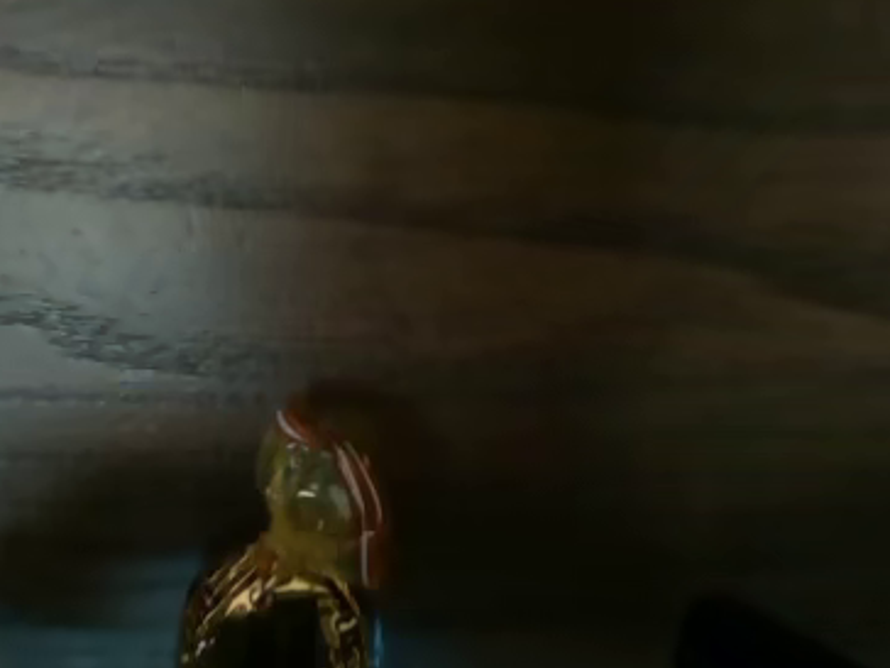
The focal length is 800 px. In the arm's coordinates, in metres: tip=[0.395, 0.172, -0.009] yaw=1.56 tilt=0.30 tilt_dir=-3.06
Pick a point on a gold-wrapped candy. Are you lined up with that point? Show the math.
Gold-wrapped candy: at (284, 600)
Where the gripper would land: (337, 593)
Gap right in the picture ≈ -0.005 m
Gap up in the picture ≈ 0.004 m
Picture right, in the arm's axes = (cos(yaw), sin(yaw)) = (cos(1.56), sin(1.56)) = (0.011, 1.000)
Picture up, in the arm's axes = (-sin(yaw), cos(yaw)) = (-1.000, 0.011)
Move = gap right × picture right + gap up × picture up = -0.005 × (0.011, 1.000) + 0.004 × (-1.000, 0.011) = (-0.004, -0.005) m
Target = tip + move = (0.395, 0.172) + (-0.004, -0.005) = (0.391, 0.167) m
Distance to move = √((-0.004)² + (-0.005)²) = 0.006 m
Lined up (within 0.02 m)? 0.006 < 0.02, so yes
